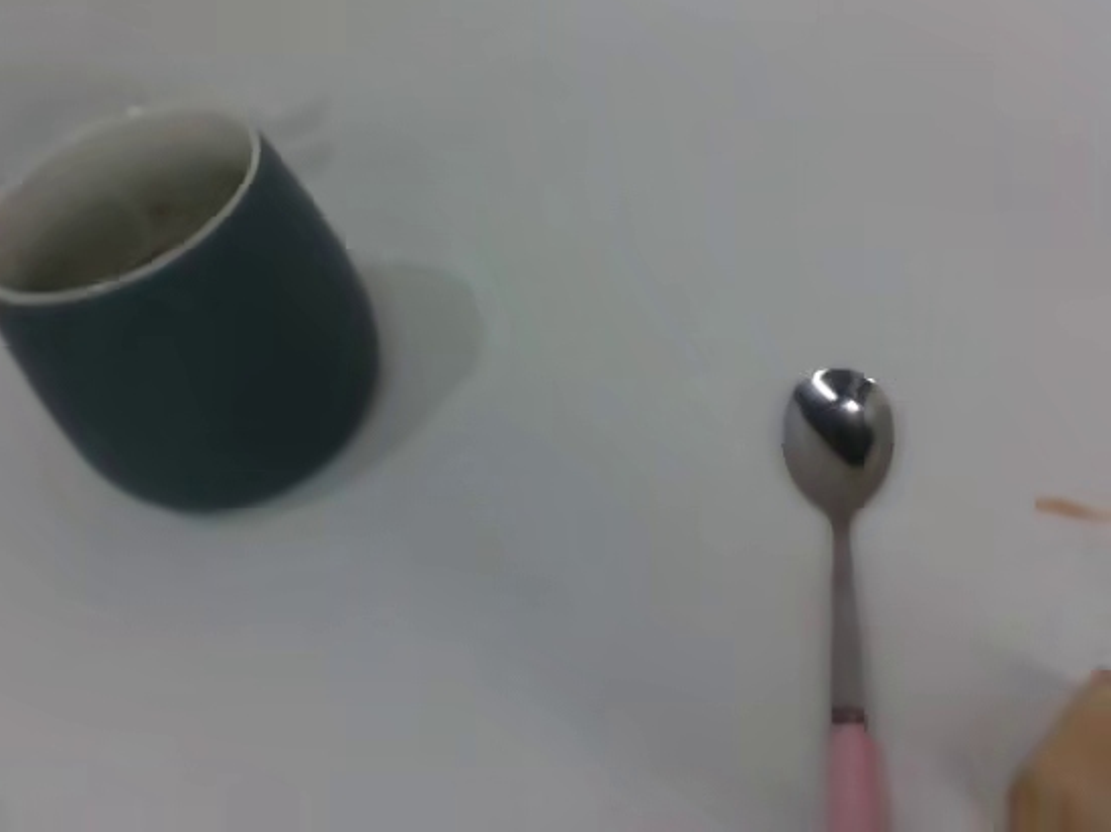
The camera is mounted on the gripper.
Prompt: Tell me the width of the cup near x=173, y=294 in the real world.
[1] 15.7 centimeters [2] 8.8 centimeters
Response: [2]

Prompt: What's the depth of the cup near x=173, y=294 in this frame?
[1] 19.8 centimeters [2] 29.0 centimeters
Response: [2]

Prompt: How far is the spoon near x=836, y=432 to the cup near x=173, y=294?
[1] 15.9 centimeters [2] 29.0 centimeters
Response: [1]

